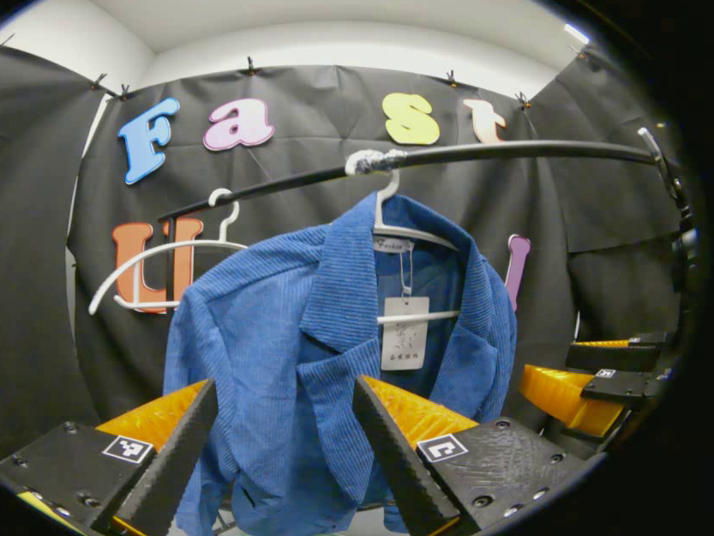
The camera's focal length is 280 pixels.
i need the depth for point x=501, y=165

73.0 cm.

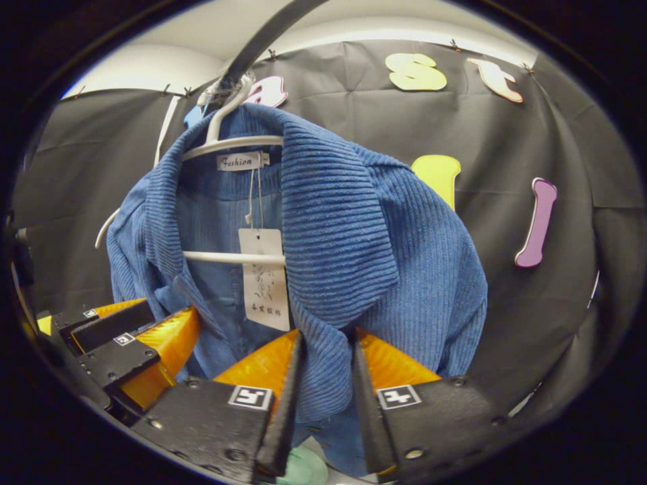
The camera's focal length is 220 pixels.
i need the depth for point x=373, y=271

10.8 cm.

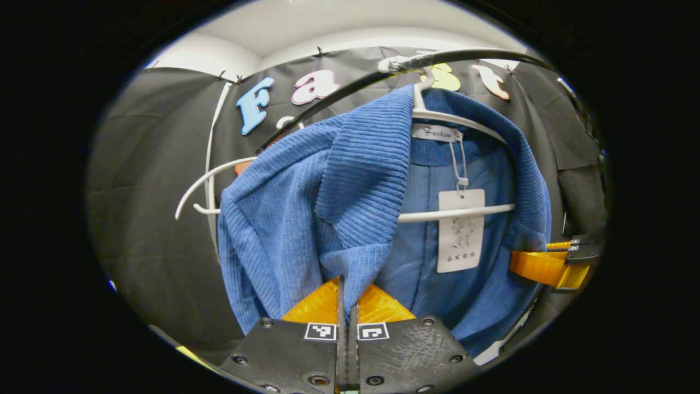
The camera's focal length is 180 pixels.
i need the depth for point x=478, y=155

12.8 cm.

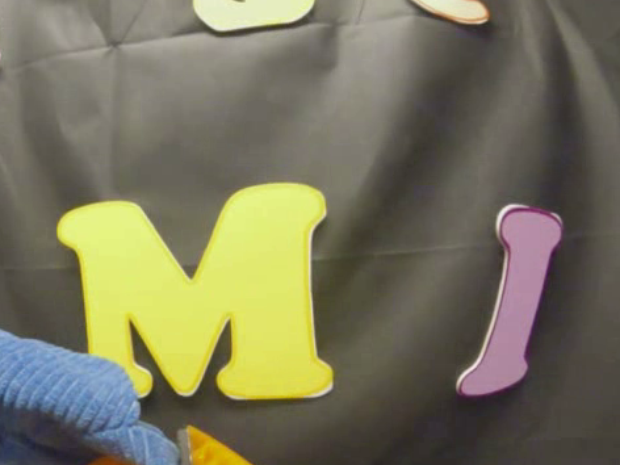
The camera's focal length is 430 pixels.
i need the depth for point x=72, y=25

56.1 cm.

